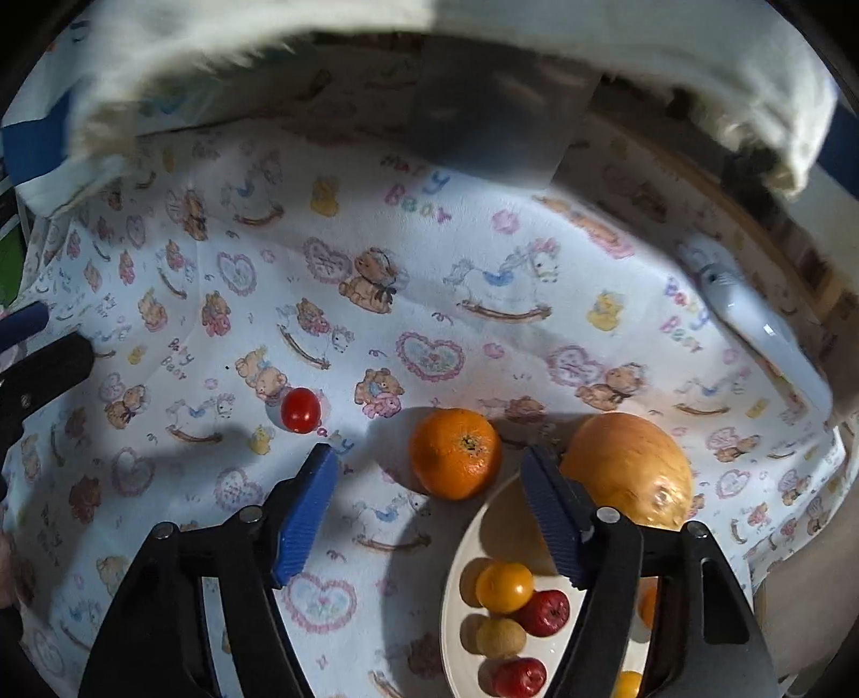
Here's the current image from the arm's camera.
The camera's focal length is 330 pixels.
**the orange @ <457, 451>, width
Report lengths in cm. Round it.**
5

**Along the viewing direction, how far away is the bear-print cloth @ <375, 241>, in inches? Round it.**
5

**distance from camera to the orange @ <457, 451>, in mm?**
156

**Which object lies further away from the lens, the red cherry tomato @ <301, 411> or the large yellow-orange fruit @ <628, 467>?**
red cherry tomato

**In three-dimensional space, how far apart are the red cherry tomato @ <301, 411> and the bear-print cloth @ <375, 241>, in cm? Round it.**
10

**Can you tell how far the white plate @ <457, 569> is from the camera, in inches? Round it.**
5

